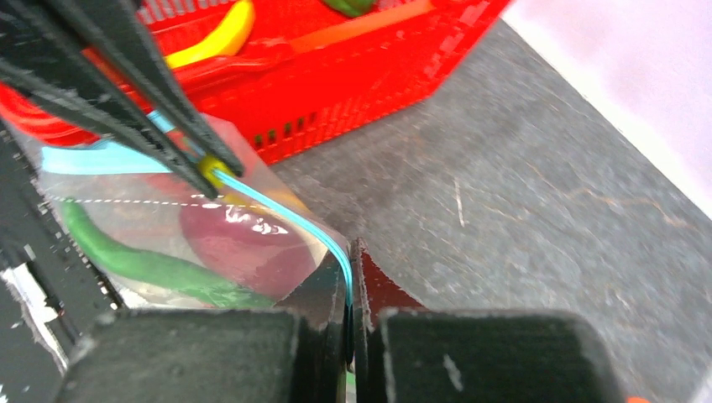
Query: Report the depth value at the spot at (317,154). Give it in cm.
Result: 47.7 cm.
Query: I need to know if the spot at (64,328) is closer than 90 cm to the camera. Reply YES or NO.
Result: YES.
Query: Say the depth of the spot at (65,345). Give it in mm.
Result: 359 mm.
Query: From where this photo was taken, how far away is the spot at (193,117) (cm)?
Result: 12.4 cm.
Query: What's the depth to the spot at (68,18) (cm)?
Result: 9.6 cm.
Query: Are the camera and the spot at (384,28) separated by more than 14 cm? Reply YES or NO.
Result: YES.
